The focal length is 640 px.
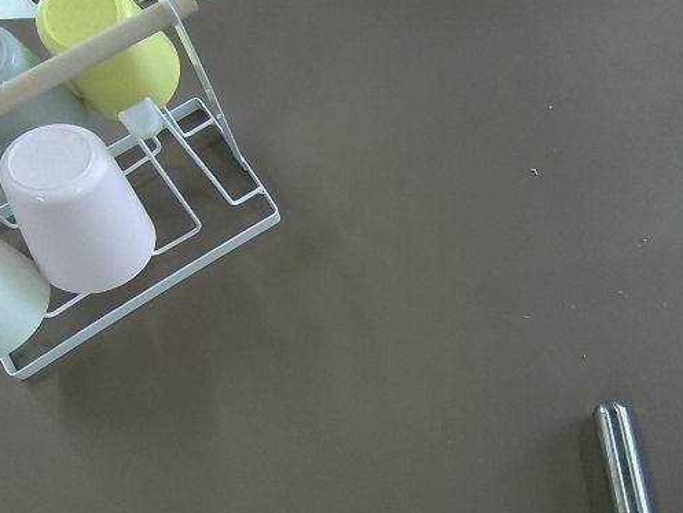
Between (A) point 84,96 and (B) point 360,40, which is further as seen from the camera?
(B) point 360,40

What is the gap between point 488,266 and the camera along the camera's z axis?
19.22 inches

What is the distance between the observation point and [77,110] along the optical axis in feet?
1.488

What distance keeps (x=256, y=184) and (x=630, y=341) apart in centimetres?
31.5

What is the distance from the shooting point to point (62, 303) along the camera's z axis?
50.0 centimetres

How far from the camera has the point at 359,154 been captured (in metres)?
0.534

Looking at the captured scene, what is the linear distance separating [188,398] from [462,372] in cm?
19.9

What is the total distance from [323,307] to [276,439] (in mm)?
102

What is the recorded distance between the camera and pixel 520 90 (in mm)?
548

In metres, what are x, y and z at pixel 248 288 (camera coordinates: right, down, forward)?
(-0.071, 0.024, 0.496)

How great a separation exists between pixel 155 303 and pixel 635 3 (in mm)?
493

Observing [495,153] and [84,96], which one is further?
[495,153]

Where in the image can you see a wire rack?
(216,211)

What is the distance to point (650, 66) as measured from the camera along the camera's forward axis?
1.797 ft

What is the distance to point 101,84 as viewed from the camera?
43.0 cm

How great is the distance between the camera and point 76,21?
0.398 meters

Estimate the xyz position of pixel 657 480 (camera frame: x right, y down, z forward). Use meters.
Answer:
(0.216, 0.153, 0.420)

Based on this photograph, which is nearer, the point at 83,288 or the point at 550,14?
the point at 83,288
